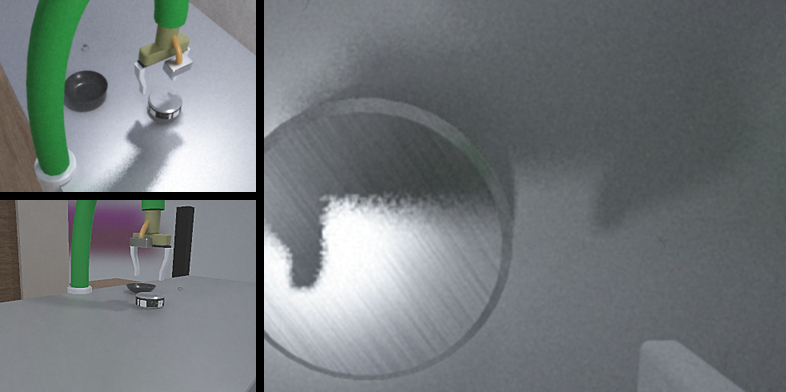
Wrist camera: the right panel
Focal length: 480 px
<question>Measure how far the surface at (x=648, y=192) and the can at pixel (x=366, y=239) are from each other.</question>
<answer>105mm</answer>
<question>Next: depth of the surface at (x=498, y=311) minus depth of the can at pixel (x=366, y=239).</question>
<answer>50mm</answer>
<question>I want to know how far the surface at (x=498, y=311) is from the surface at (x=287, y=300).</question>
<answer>78mm</answer>
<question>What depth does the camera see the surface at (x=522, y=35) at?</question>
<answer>167mm</answer>
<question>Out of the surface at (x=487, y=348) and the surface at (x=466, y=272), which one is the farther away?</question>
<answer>The surface at (x=487, y=348)</answer>
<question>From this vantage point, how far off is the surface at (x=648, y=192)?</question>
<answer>187mm</answer>
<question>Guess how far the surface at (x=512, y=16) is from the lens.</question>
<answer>165mm</answer>
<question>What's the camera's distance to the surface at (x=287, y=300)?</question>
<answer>130mm</answer>
